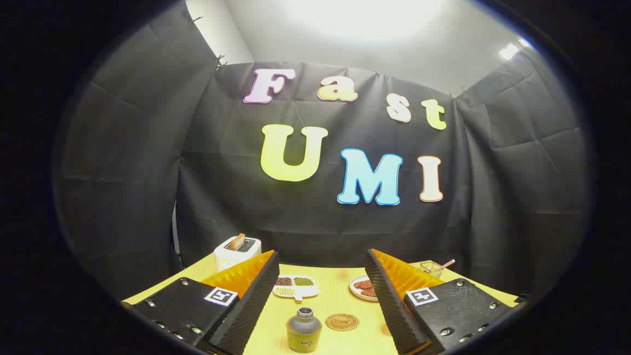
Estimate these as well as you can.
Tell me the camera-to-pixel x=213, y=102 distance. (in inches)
Around 33.5 in

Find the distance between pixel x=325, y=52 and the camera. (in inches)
Around 39.2 in

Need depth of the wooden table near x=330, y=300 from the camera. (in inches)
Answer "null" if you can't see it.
Around 15.5 in

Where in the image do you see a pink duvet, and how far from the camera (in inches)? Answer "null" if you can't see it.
null

